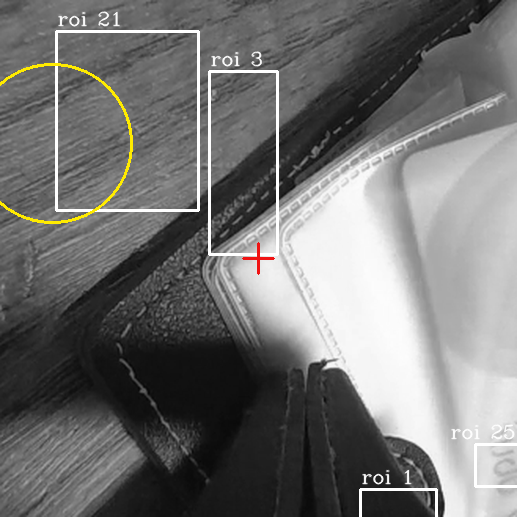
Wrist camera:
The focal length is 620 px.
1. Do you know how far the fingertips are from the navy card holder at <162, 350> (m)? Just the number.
0.03
